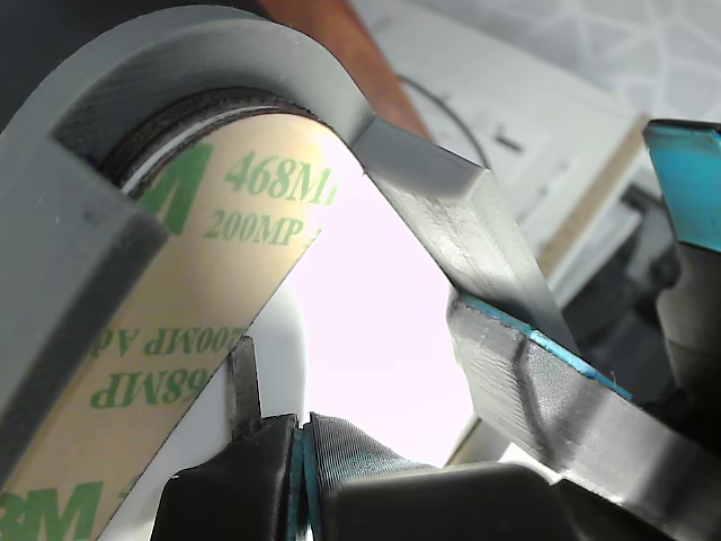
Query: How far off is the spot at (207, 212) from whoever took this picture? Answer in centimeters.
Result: 9 cm
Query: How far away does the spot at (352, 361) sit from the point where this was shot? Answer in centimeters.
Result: 13 cm
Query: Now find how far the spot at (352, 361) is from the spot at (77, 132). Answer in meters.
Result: 0.07 m
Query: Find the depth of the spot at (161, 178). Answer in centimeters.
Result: 8 cm
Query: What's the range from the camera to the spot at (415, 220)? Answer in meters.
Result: 0.12 m
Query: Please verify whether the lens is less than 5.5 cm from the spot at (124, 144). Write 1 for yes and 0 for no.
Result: 0
